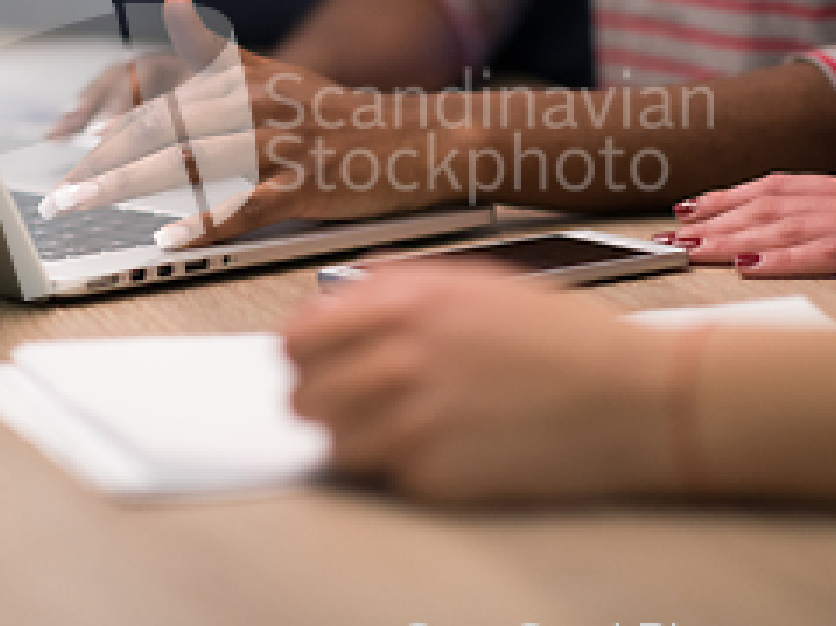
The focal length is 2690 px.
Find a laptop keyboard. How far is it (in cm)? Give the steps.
Location: (85, 229)
Edges: (26, 225), (169, 222)
Size in pixels = √((169 - 26)² + (225 - 222)²) = 143 px
True size ≈ 6.3 cm
Depth = focal length × true size / size in pixels = 2690 × 6.3 / 143 = 118.5 cm
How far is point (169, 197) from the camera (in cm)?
121.6
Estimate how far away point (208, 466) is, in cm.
93.5
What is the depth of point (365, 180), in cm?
125.3
